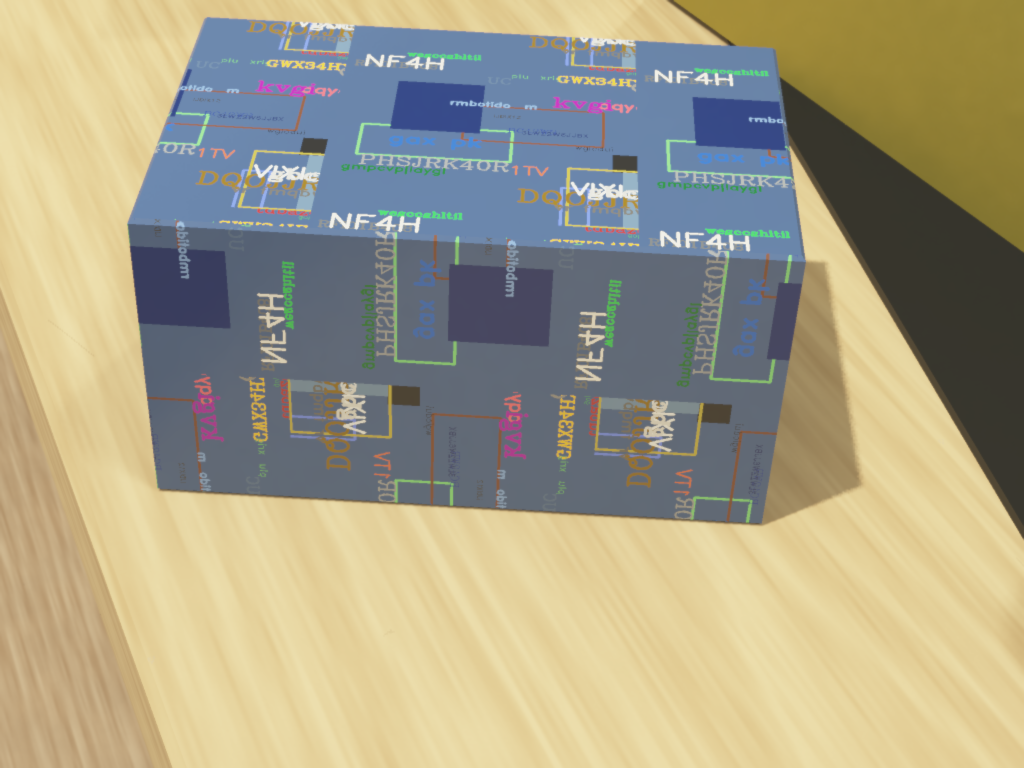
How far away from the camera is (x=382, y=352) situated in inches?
13.38

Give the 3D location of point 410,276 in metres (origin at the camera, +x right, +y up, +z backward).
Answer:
(-0.018, 0.019, -0.329)

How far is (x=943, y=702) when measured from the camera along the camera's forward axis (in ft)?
1.078

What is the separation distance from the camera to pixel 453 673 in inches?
12.97

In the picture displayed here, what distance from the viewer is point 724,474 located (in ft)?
1.164

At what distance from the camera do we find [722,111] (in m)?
0.361

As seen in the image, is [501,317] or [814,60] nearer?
[501,317]

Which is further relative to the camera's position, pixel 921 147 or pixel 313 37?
pixel 921 147

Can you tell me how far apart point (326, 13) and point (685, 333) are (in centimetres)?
23.2

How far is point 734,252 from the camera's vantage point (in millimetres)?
323

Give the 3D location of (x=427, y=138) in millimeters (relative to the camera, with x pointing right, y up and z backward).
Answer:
(-16, 47, -349)

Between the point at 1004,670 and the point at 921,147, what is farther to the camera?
the point at 921,147

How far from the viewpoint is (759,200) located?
33.6 cm

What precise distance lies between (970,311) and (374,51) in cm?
15.0

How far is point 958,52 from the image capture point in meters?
0.437

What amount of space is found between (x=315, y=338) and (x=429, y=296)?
0.024 metres

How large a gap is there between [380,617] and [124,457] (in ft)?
0.229
